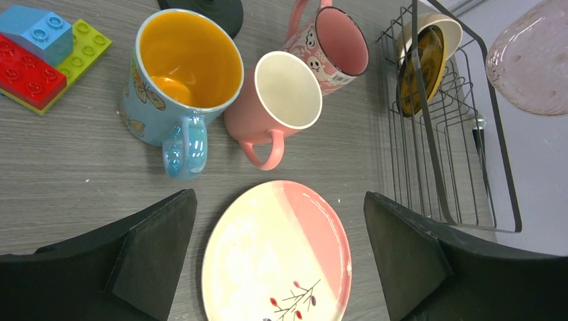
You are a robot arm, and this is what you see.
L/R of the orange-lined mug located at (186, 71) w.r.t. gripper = left
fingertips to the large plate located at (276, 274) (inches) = 8.8
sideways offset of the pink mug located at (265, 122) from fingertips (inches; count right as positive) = -0.5
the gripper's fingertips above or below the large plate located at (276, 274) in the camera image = above
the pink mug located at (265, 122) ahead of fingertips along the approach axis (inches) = 4.9
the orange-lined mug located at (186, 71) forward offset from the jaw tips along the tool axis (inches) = 7.2
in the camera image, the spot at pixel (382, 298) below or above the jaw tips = below
